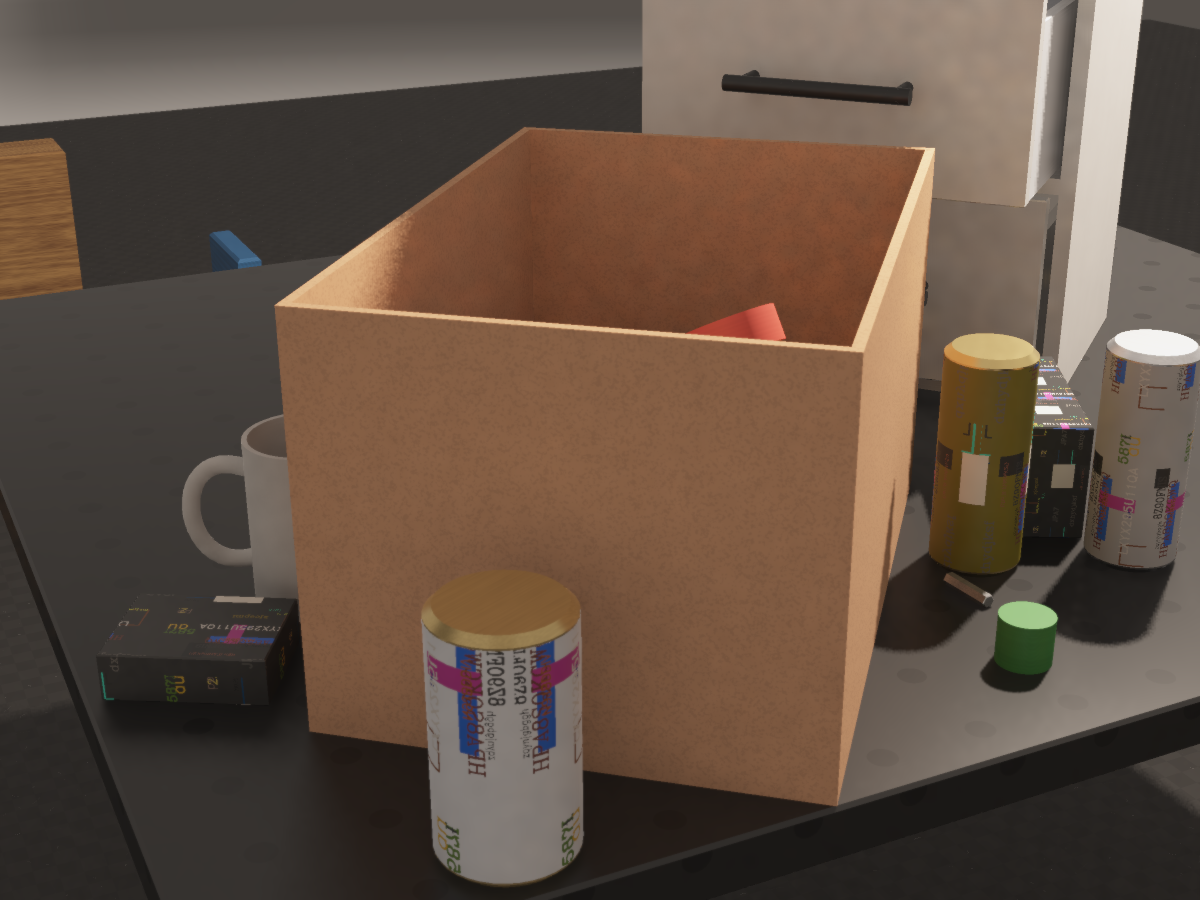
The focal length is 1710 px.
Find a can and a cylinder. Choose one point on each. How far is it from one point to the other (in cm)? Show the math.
Can: pixel (983, 453), depth ≈ 95.8 cm
Cylinder: pixel (1025, 637), depth ≈ 88.2 cm
Gap across the image ≈ 9.5 cm
Depth gap = 95.8 - 88.2 = 7.6 cm
Straight-line distance = √(gap across the image² + depth gap²) = √(9.5² + 7.6²) = 12.2 cm
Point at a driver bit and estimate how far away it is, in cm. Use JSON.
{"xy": [968, 589], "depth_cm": 96.5}
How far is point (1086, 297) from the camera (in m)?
1.305
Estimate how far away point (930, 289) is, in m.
1.233
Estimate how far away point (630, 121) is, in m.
5.008
